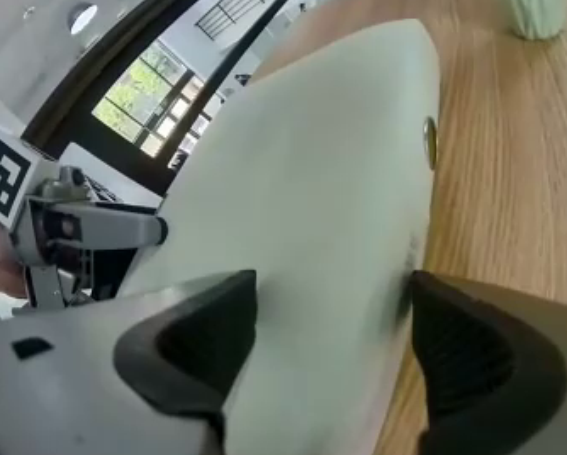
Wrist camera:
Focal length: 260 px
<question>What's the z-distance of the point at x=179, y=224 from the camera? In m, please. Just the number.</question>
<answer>0.186</answer>
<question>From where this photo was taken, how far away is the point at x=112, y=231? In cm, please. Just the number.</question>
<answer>18.7</answer>
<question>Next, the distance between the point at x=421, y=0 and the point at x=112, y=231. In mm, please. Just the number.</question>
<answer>409</answer>
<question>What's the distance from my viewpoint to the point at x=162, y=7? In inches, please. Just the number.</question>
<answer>16.1</answer>
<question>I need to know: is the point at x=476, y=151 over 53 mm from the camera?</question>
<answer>Yes</answer>
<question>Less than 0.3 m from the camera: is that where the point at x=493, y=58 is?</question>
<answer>Yes</answer>
